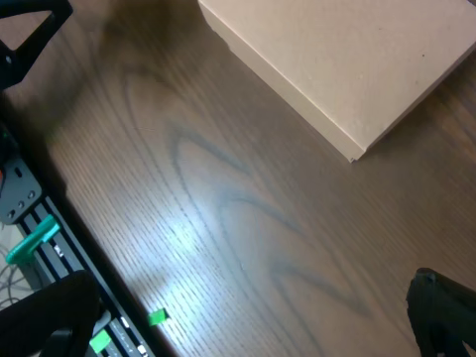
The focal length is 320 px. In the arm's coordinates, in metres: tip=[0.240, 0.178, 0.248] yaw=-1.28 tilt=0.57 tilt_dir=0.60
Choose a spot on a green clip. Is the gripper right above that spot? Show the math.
Green clip: at (21, 253)
Where the gripper would land: (295, 236)
Gap right in the picture: about -0.323 m
Gap up in the picture: about -0.027 m
Picture right, in the arm's axes = (cos(yaw), sin(yaw)) = (cos(-1.28), sin(-1.28)) = (0.287, -0.958)
Picture up, in the arm's axes = (-sin(yaw), cos(yaw)) = (0.958, 0.287)
Move = gap right * picture right + gap up * picture up = -0.323 * (0.287, -0.958) + (-0.027) * (0.958, 0.287) = (-0.119, 0.302) m
Goal = tip + move = (0.240, 0.178) + (-0.119, 0.302) = (0.121, 0.480) m
Distance to move = sqrt((-0.119)^2 + 0.302^2) = 0.325 m
Lined up (within 0.02 m)? 0.325 >= 0.02, so no
